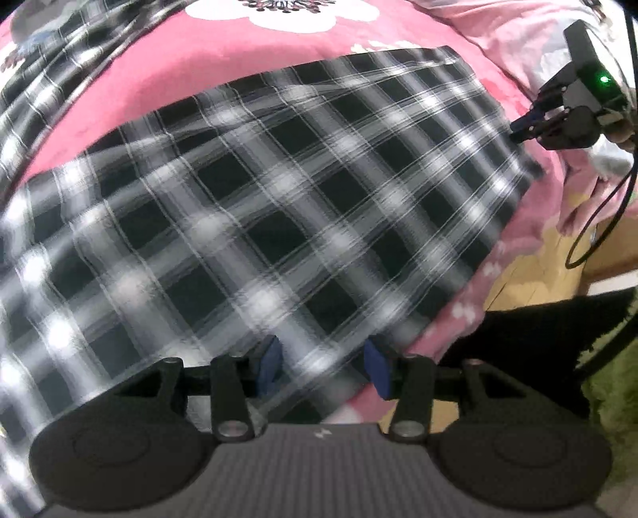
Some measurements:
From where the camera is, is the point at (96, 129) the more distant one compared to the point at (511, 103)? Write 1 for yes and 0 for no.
0
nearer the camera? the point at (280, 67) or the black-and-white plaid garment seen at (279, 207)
The black-and-white plaid garment seen at (279, 207)
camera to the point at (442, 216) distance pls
Approx. 23.6 cm
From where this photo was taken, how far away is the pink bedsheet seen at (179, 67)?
Approx. 21.7 cm
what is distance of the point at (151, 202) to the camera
Approx. 18.2 cm
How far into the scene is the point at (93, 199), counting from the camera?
Approx. 17.2 cm
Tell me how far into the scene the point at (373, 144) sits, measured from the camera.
Approx. 23.5 cm
